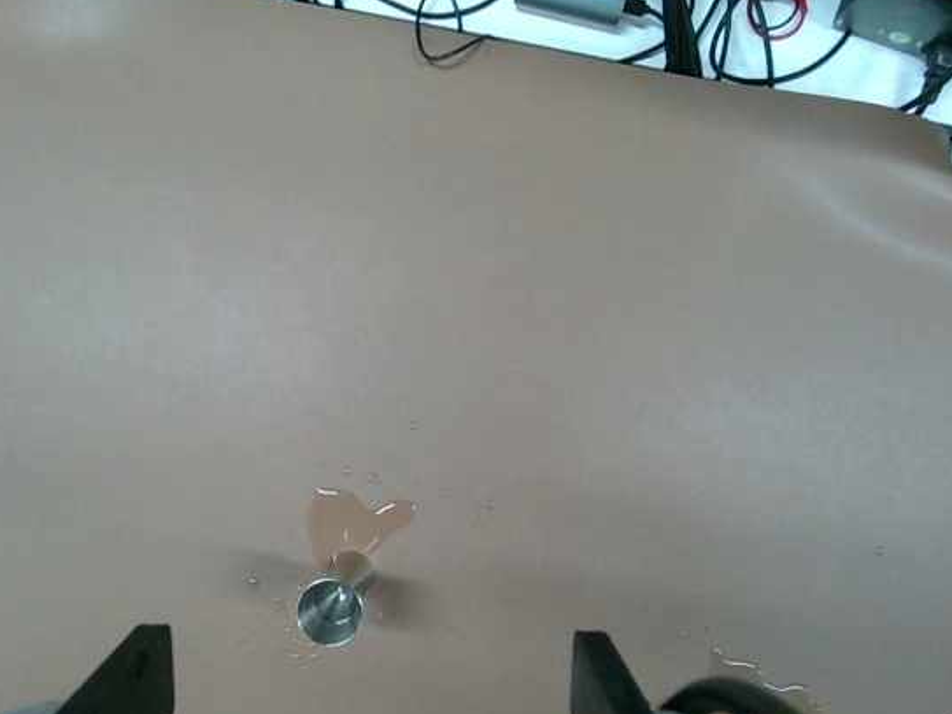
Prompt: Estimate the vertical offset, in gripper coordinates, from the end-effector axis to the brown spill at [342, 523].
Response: Down 7.6 centimeters

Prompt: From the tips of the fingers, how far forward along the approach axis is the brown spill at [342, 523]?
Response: 42.8 centimeters

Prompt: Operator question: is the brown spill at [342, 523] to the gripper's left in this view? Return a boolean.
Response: True

